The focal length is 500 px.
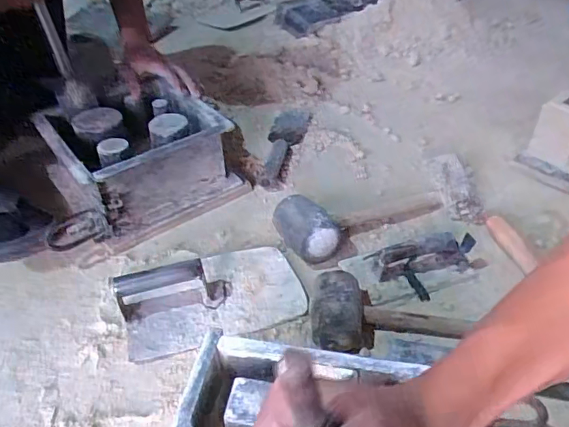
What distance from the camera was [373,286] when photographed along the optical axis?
0.67 meters

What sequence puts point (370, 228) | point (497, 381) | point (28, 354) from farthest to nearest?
1. point (370, 228)
2. point (28, 354)
3. point (497, 381)

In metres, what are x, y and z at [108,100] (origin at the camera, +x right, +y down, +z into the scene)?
(-0.283, -0.182, 0.808)

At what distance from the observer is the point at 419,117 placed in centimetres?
103.2

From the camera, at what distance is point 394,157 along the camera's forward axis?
92.6cm

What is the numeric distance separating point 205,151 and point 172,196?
9.0cm

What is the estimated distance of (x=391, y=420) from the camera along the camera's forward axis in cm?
22.2

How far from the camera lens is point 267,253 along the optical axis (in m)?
0.71

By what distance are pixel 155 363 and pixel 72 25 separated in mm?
1034

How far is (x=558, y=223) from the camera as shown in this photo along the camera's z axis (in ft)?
2.62

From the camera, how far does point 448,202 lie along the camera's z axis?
821mm

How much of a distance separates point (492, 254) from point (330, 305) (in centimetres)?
32.1

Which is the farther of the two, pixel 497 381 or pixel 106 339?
pixel 106 339

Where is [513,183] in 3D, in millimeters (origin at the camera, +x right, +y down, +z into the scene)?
(399, -52, 877)

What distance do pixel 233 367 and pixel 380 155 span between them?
574mm

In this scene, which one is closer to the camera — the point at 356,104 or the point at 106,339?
the point at 106,339

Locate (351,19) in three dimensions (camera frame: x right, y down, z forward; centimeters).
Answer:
(17.4, -50.4, 130.6)

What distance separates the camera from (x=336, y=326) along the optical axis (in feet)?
1.86

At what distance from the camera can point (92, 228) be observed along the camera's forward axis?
2.256ft

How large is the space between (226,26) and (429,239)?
3.051 ft

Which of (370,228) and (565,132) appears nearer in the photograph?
(370,228)

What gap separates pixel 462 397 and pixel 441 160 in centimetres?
64.4

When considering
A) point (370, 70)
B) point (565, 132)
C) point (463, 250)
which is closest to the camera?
point (463, 250)
